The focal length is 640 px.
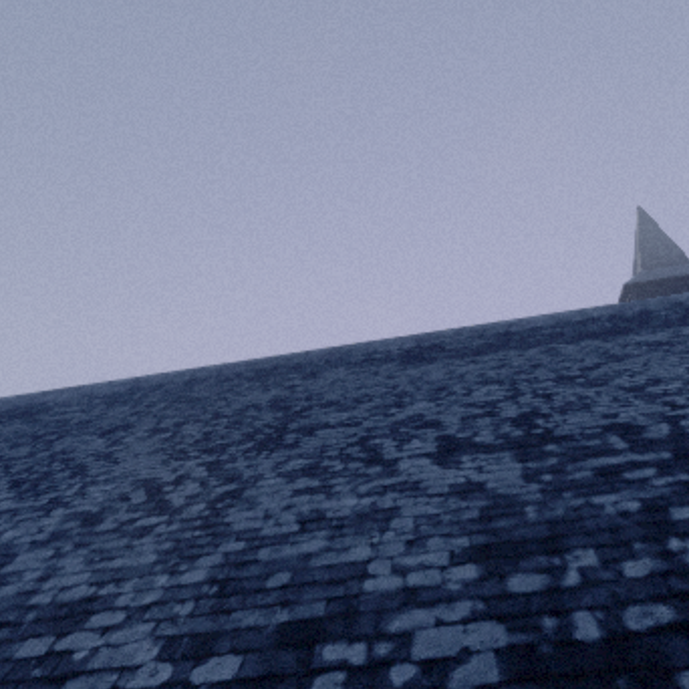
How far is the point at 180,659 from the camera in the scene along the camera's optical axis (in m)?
4.97

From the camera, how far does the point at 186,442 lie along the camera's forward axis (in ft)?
31.3

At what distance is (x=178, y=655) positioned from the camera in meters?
5.02

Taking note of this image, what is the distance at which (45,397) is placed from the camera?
1366 cm

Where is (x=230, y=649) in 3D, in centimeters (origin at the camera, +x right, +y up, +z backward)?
(-85, -235, -493)

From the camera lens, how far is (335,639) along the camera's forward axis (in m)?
4.73

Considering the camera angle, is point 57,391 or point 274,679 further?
point 57,391

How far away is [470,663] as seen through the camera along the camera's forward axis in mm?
4145

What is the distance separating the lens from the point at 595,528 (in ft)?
17.1

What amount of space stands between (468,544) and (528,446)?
2009 millimetres

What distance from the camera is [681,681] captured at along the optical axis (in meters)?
3.53

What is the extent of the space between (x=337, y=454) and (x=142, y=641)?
3257 mm

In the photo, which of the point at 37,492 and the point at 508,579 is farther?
the point at 37,492

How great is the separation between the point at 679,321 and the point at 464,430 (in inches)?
214

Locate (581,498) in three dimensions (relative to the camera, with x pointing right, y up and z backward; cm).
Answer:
(224, -147, -571)

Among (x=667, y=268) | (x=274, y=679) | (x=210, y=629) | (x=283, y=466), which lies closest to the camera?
(x=274, y=679)

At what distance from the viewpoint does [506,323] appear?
470 inches

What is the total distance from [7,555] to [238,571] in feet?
9.66

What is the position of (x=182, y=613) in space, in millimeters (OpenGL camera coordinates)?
(-1335, -2297, -5526)

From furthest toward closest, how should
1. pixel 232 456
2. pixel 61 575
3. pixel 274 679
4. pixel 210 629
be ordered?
1. pixel 232 456
2. pixel 61 575
3. pixel 210 629
4. pixel 274 679

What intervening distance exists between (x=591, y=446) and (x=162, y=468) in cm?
544

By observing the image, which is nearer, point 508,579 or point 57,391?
point 508,579

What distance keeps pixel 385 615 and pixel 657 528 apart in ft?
7.79
